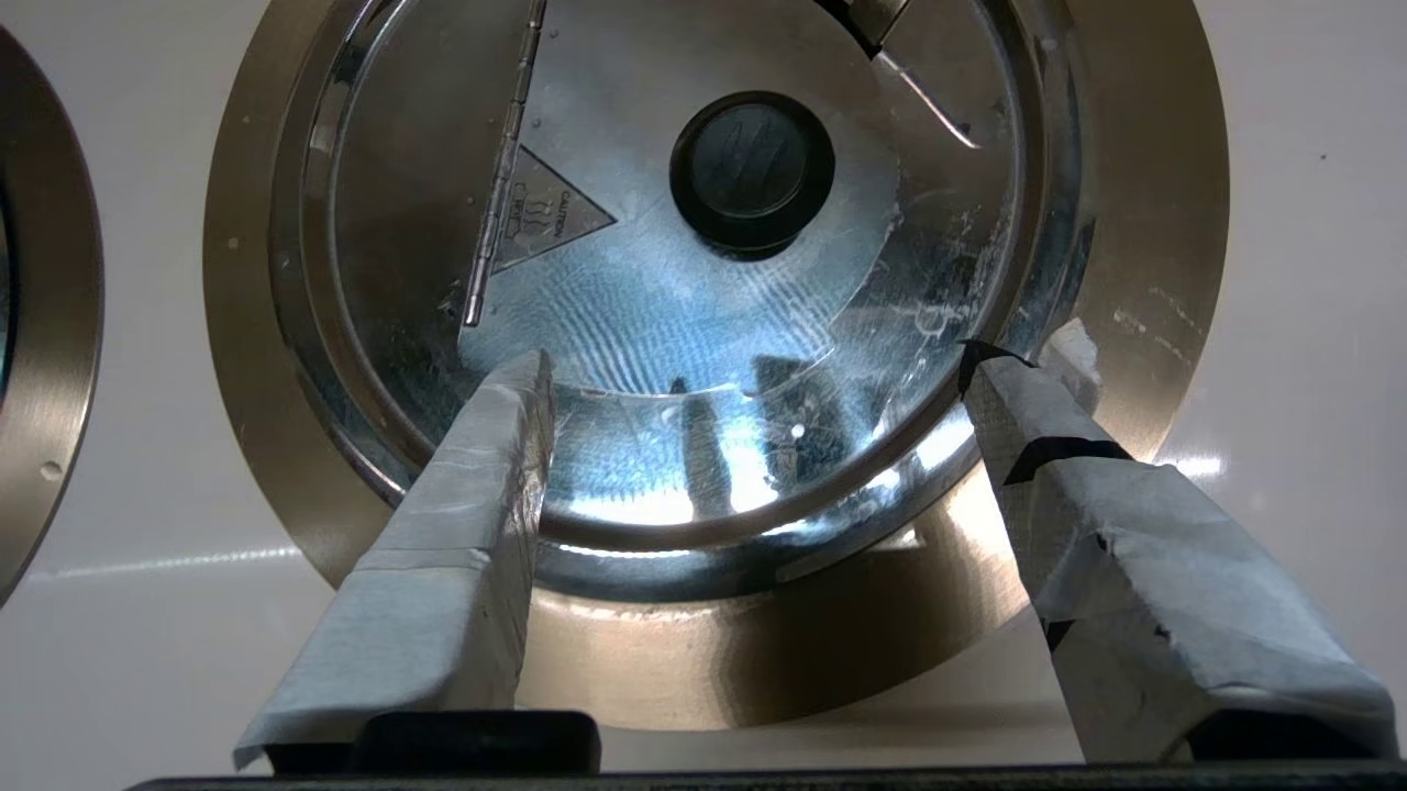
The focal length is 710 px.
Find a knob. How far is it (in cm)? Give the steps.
Location: (752, 170)
Edge pixels: (694, 231), (808, 108)
Apparent size = √((808 − 694)² + (231 − 108)²) = 168 px
Actual size ≈ 4.4 cm
Distance from the camera = focal length × actual size / apparent size = 710 × 4.4 / 168 = 18.6 cm
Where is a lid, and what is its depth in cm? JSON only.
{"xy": [660, 297], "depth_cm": 20.3}
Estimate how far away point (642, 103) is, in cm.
21.1
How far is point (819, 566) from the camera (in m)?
0.185
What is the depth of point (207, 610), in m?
0.216
